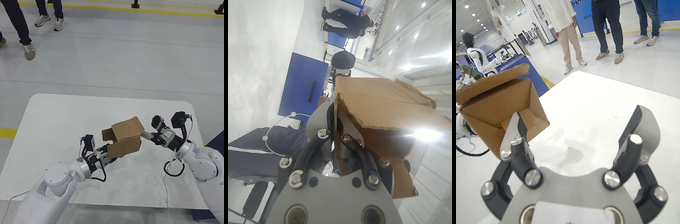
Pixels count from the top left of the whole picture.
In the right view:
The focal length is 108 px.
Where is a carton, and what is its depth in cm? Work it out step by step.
Location: (496, 101)
Opposite edges: (472, 128), (538, 96)
Apparent span = √((538 - 472)² + (128 - 96)²) = 73 px
True span ≈ 8.6 cm
Distance from the camera = focal length × true span / apparent span = 108 × 8.6 / 73 = 12.7 cm
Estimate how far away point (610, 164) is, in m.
0.302
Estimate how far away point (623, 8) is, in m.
2.552
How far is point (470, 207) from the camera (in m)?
0.958
